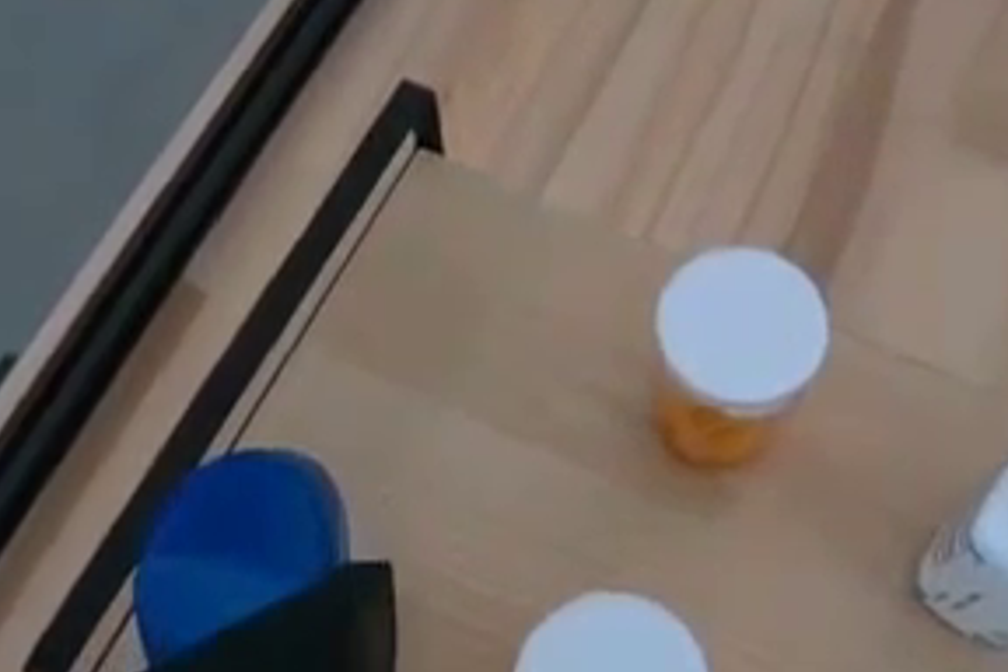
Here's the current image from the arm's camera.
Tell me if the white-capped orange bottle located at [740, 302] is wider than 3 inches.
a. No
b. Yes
a. No
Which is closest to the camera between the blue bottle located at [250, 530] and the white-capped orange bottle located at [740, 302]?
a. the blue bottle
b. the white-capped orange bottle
a. the blue bottle
